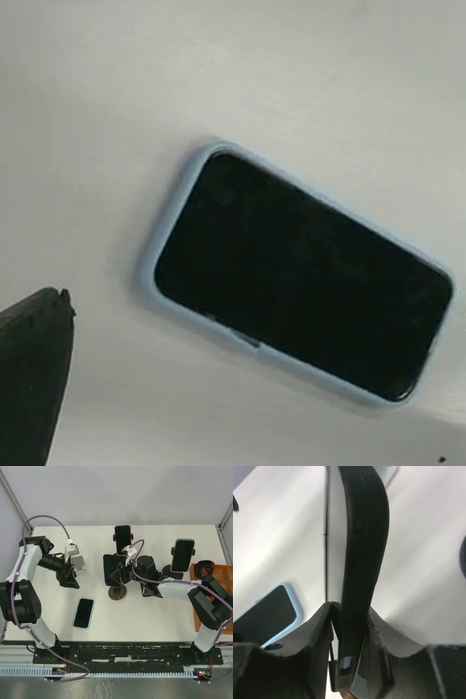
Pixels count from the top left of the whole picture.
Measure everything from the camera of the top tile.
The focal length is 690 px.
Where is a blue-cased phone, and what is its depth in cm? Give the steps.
Location: (296, 274)
Opposite edges: (260, 355), (336, 206)
Apparent span = √((336 − 260)² + (355 − 206)²) = 167 px
Real span ≈ 7.5 cm
Distance = focal length × real span ÷ apparent span = 690 × 7.5 ÷ 167 = 31.0 cm
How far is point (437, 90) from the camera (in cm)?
35.1
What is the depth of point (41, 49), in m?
0.272
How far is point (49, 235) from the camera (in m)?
0.275
